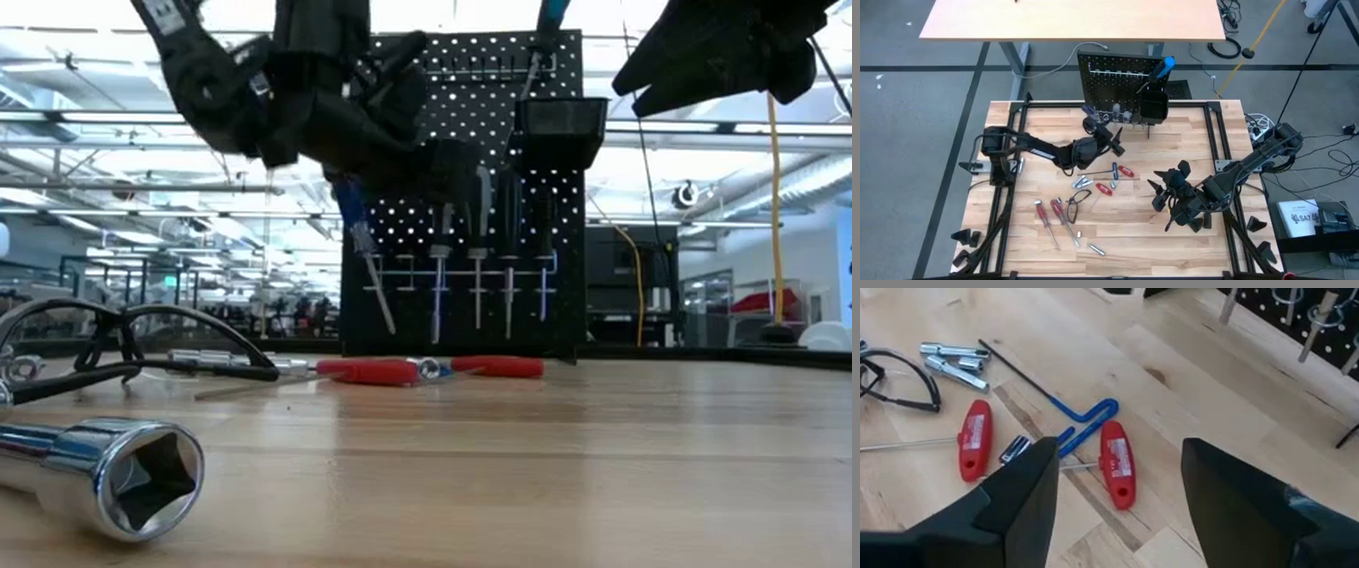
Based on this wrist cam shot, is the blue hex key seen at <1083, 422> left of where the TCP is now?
yes
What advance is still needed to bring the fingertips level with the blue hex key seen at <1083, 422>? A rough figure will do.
0.22m
